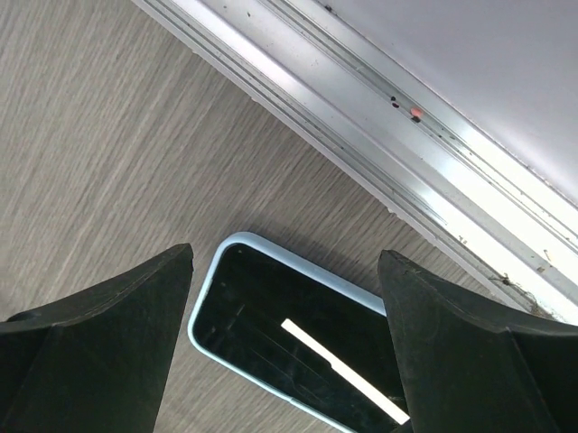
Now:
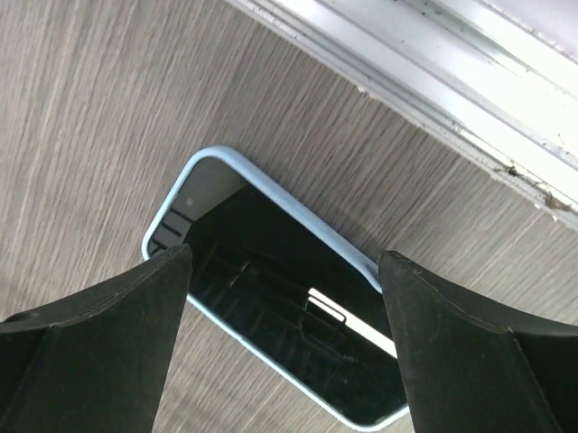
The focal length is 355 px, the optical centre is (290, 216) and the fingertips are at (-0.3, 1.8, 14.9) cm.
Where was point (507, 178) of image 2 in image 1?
[500, 286]
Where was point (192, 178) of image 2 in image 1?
[224, 265]
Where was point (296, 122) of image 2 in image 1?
[332, 228]
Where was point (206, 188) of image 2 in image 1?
[240, 273]
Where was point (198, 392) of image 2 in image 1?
out of view
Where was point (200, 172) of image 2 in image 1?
[231, 260]
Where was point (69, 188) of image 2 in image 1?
[114, 252]
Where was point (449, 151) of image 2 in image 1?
[458, 267]
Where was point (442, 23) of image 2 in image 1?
[455, 146]
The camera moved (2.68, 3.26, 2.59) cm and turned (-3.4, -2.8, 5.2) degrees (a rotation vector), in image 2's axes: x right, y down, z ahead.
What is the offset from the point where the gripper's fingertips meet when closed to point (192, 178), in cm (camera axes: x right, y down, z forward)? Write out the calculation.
In image 1: (224, 265)
Lens distortion: small
Without the rotation = (224, 265) rotated by (3.4, 2.8, -5.2) degrees = (246, 248)
Disparity in y = 248 − 178 = 70 px
Pixels from centre = 248 − 216 = 32 px
Depth = (focal length × move down − pixels from centre × move ahead) / disparity = (355 × 3.26 − 32 × 2.59) / 70 = (1157.3 − 82.88) / 70 = 1074.42 / 70 = 15.3 cm
Right of the camera = (x − centre x) × depth / focal length = (192 − 290) × 15.3 / 355 = -4.2 cm
Down from the camera = (y − centre y) × depth / focal length = (178 − 216) × 15.3 / 355 = -1.6 cm
From the fingertips = (right, down, depth) − fingertips = (-4.2, -1.6, 15.3) − (-0.3, 1.8, 14.9) = (-3.9, -3.4, 0.4) cm
If I closed now, would that point be between the fingertips? no
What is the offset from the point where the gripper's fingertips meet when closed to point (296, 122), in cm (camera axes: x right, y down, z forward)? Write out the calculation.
In image 1: (332, 228)
Lens distortion: small
Without the rotation = (332, 228) rotated by (3.4, 2.8, -5.2) degrees = (350, 202)
Disparity in y = 202 − 122 = 80 px
Pixels from centre = 202 − 216 = -14 px
Depth = (focal length × move down − pixels from centre × move ahead) / disparity = (355 × 3.26 − (-14) × 2.59) / 80 = (1157.3 − (-36.26)) / 80 = 1193.56 / 80 = 14.9 cm
Right of the camera = (x − centre x) × depth / focal length = (296 − 290) × 14.9 / 355 = 0.3 cm
Down from the camera = (y − centre y) × depth / focal length = (122 − 216) × 14.9 / 355 = -3.9 cm
From the fingertips = (right, down, depth) − fingertips = (0.3, -3.9, 14.9) − (-0.3, 1.8, 14.9) = (0.6, -5.7, 0.0) cm
If I closed now, would that point be between the fingertips? no
